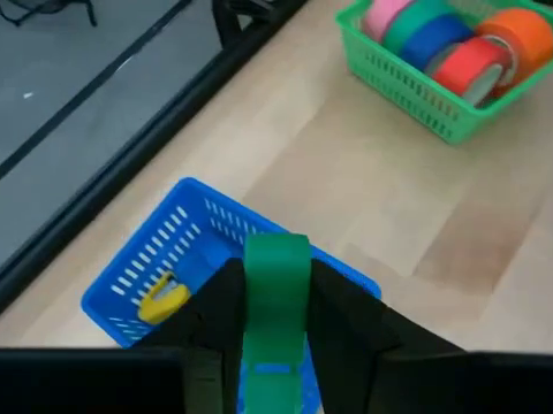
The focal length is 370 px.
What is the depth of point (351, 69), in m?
0.347
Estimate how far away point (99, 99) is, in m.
1.638
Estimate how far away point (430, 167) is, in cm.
29.5
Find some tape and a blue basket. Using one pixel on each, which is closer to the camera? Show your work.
Tape: at (470, 70), depth ≈ 26.1 cm
Blue basket: at (189, 237), depth ≈ 29.2 cm
Depths: 26.1 < 29.2
Answer: tape
